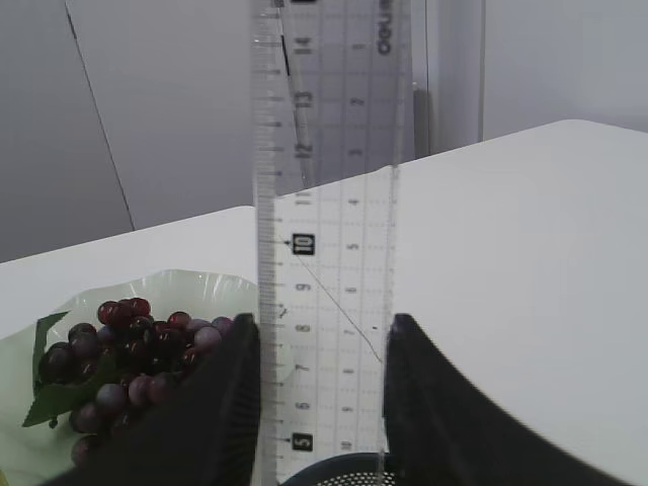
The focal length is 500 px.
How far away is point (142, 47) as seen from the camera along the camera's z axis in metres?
1.037

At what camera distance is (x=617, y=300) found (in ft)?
1.367

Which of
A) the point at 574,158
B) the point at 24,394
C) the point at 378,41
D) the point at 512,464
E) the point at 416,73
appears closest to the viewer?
the point at 512,464

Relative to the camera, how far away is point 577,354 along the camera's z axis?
14.36 inches

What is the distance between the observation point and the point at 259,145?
99 millimetres

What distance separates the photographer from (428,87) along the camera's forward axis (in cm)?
137.0

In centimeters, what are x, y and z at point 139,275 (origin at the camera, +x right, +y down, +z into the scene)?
(-20.8, 5.8, 55.5)

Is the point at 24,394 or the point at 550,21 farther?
the point at 550,21

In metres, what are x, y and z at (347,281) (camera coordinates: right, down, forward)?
(0.005, 0.012, 0.105)

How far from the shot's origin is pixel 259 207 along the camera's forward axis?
10.2 centimetres

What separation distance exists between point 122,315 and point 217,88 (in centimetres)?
82.0

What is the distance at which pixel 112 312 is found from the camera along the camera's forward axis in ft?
1.198

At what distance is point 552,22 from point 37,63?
0.999m

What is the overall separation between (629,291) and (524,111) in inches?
27.33

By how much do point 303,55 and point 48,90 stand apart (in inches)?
43.92

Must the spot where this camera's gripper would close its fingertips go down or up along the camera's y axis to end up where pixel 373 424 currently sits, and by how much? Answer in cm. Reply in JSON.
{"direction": "down", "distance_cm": 2.0}

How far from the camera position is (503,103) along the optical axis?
1088 millimetres

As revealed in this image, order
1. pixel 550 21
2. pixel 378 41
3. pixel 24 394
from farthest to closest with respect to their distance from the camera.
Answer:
pixel 550 21, pixel 24 394, pixel 378 41

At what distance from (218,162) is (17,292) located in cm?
64.2

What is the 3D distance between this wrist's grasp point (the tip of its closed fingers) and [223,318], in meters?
0.269

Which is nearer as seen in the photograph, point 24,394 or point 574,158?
point 24,394

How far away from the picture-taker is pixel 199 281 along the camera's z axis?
42.1 centimetres

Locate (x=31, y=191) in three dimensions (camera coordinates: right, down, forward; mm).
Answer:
(-636, -69, 1083)

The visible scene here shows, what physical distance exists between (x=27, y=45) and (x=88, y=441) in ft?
3.092

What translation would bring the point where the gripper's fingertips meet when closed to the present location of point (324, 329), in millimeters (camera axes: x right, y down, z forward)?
(1, -2, -13)

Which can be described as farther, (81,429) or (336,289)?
(81,429)

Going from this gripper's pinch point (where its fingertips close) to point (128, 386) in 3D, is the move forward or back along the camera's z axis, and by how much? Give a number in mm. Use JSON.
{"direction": "forward", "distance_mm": 194}
